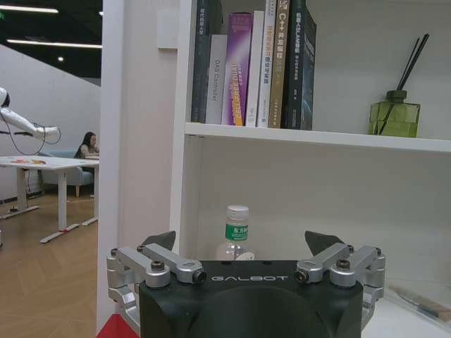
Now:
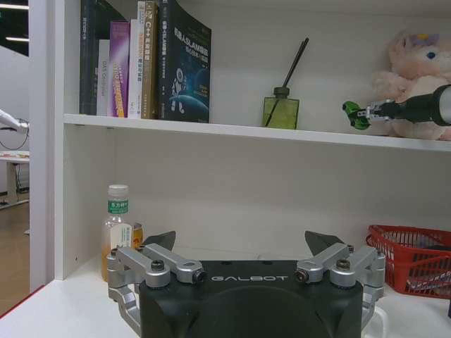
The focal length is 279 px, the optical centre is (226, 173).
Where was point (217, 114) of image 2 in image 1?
[317, 122]
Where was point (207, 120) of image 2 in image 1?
[312, 129]
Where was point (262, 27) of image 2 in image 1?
[372, 22]
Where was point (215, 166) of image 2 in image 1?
[315, 179]
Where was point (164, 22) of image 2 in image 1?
[298, 14]
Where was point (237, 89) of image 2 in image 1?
[341, 92]
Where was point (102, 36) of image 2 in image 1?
[214, 30]
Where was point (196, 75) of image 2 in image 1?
[308, 77]
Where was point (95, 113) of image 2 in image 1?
[205, 121]
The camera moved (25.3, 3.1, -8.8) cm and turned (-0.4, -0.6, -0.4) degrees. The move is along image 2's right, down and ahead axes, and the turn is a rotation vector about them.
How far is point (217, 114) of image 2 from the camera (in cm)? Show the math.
Same point in image 1: (317, 122)
Lens distortion: small
Without the rotation = (317, 122) rotated by (0.4, 0.6, 0.4) degrees = (321, 120)
Parallax in x = 321 - 217 = 104 px
Pixels from centre = 321 - 226 = 95 px
Depth = (focal length * move right - pixels from centre * move ahead) / parallax = (279 * 25.3 - 95 * (-8.8)) / 104 = (7058.7 - (-836)) / 104 = 7894.7 / 104 = 75.9 cm
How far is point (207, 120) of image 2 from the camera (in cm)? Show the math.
Same point in image 1: (312, 129)
Lens distortion: small
Without the rotation = (312, 129) rotated by (0.4, 0.6, 0.4) degrees = (316, 127)
Parallax in x = 316 - 207 = 109 px
Pixels from centre = 316 - 226 = 90 px
Depth = (focal length * move right - pixels from centre * move ahead) / parallax = (279 * 25.3 - 90 * (-8.8)) / 109 = (7058.7 - (-792)) / 109 = 7850.7 / 109 = 72.0 cm
